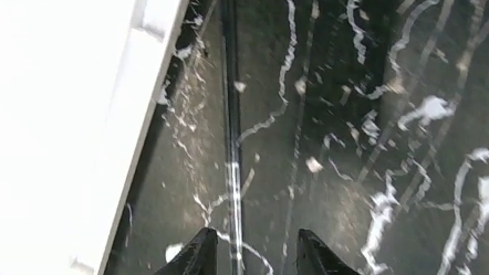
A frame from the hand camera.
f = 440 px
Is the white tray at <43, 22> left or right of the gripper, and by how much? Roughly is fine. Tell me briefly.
Close to 4 inches left.
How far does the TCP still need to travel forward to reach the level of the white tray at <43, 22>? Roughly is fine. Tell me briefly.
4 inches in the pointing direction.
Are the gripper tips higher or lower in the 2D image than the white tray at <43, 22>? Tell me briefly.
The gripper tips are lower in the 2D image.
